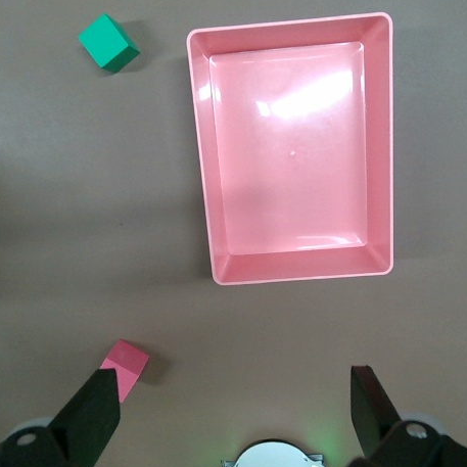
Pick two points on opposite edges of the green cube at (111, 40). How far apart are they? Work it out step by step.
Physical size ≈ 5.2 cm
Edges: (92, 56), (124, 31)
Size in the image = sqrt((124 - 92)^2 + (56 - 31)^2) = 41 px
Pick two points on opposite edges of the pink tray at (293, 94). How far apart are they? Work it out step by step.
Physical size ≈ 32.5 cm
Edges: (288, 22), (311, 278)
Size in the image = sqrt((311 - 288)^2 + (278 - 22)^2) = 257 px
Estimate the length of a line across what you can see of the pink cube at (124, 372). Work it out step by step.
Physical size ≈ 5.9 cm
Edges: (104, 359), (136, 380)
Size in the image = sqrt((136 - 104)^2 + (380 - 359)^2) = 38 px
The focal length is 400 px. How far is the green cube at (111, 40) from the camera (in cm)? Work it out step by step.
Distance = focal length * physical size / size in the image = 400 * 5.2 / 41 = 50.7 cm
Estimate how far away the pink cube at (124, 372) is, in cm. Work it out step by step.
Distance = focal length * physical size / size in the image = 400 * 5.9 / 38 = 62.1 cm
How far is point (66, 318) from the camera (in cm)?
66.2
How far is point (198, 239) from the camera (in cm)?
62.2
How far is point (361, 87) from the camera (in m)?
0.56
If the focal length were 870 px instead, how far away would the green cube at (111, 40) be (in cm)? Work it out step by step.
Distance = focal length * physical size / size in the image = 870 * 5.2 / 41 = 110.3 cm
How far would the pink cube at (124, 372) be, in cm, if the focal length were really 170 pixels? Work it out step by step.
Distance = focal length * physical size / size in the image = 170 * 5.9 / 38 = 26.4 cm
